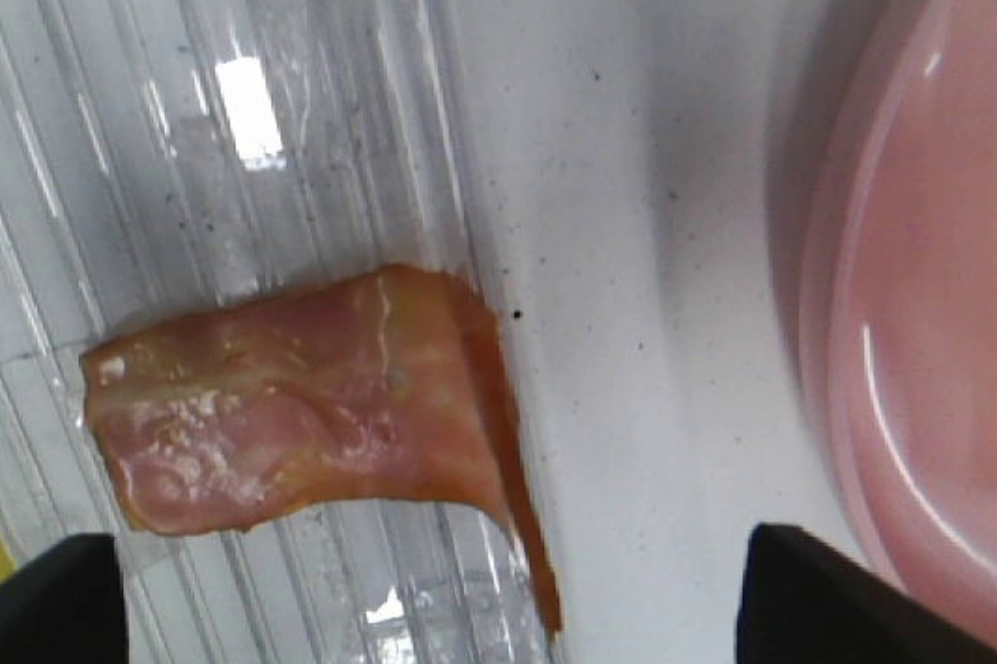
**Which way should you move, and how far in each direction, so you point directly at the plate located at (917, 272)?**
Move the gripper 9.6 centimeters right and 2.3 centimeters up.

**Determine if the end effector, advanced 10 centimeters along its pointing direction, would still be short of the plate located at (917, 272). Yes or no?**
no

